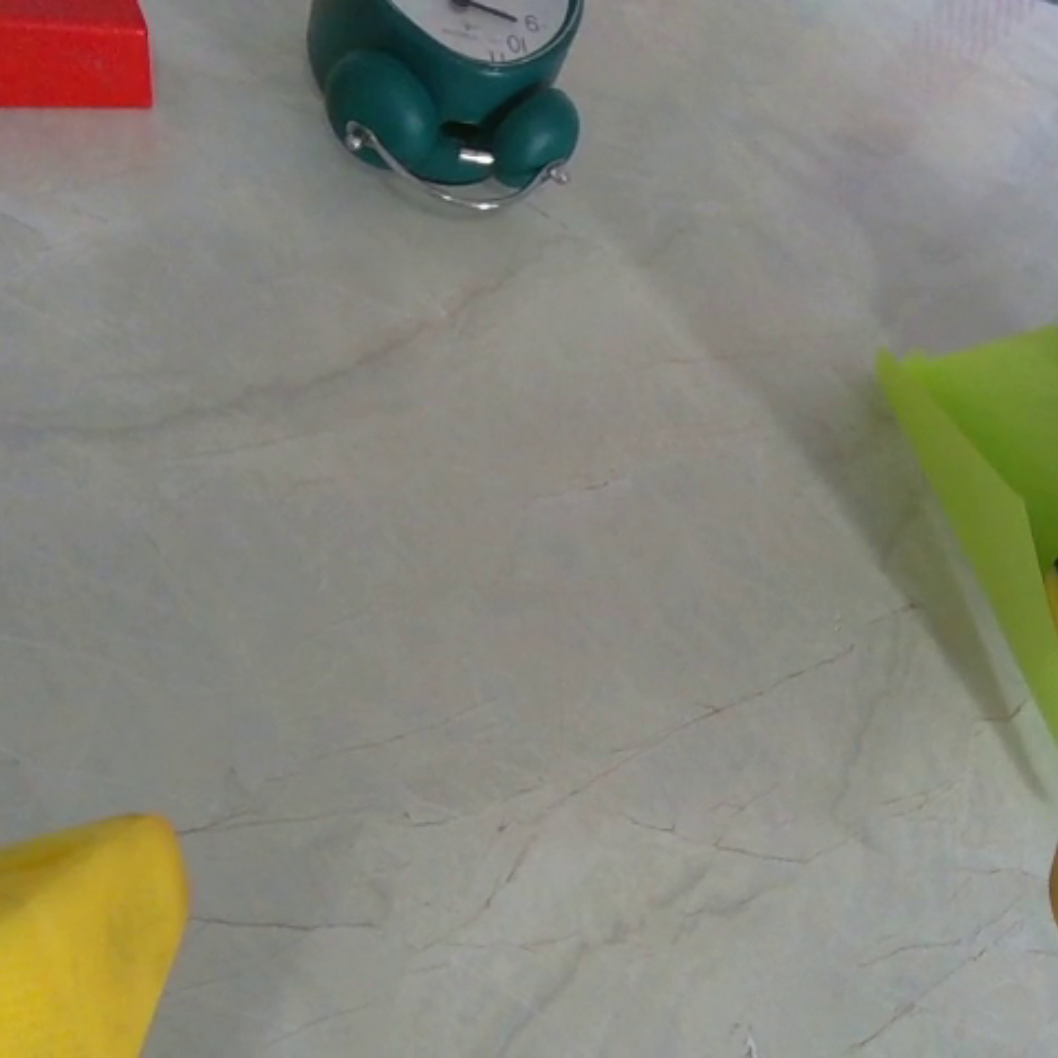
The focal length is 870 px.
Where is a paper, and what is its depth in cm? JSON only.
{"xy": [986, 417], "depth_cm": 34.0}
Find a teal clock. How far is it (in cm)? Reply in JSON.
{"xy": [441, 98], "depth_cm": 27.0}
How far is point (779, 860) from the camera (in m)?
0.25
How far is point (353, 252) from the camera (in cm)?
28.2
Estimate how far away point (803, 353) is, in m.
0.35
